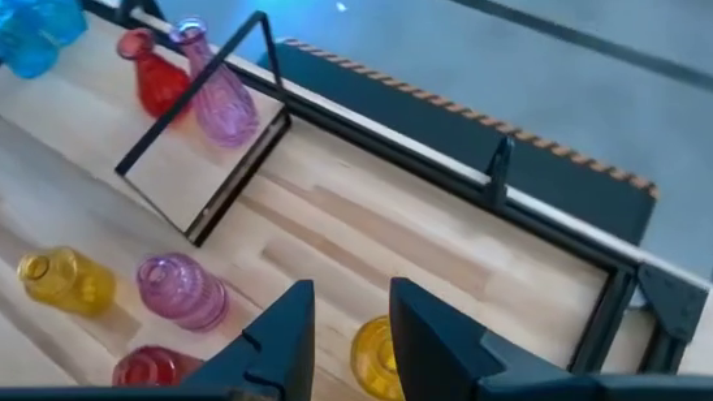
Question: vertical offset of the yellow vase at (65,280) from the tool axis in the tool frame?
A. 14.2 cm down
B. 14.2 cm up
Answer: A. 14.2 cm down

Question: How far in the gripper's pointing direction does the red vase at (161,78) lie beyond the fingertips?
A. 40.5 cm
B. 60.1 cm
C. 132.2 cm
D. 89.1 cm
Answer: A. 40.5 cm

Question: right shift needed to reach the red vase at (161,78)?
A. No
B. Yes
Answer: A. No

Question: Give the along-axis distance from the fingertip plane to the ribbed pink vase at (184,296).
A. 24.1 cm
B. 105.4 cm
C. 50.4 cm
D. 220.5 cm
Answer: A. 24.1 cm

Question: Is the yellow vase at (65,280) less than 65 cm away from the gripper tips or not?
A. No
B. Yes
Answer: B. Yes

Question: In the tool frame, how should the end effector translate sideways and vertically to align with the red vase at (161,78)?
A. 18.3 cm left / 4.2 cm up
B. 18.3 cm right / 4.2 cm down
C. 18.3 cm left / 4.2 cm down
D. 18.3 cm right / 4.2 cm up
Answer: A. 18.3 cm left / 4.2 cm up

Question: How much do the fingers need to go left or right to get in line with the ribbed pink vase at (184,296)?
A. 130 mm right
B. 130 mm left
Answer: B. 130 mm left

